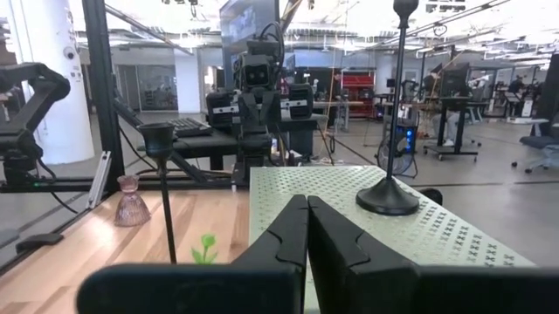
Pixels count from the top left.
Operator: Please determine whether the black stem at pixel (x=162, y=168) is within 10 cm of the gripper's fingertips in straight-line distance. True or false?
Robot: False.
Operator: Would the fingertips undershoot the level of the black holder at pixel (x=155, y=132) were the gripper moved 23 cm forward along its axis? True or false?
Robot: False.
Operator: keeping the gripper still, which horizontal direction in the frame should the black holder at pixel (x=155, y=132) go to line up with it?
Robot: Right.
